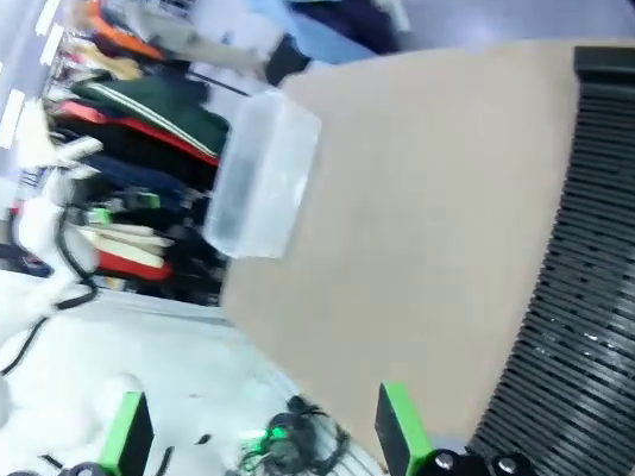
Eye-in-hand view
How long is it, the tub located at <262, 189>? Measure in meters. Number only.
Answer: 0.307
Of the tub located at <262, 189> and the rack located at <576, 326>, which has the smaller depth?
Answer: rack
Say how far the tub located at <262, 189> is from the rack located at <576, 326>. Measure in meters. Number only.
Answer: 0.557
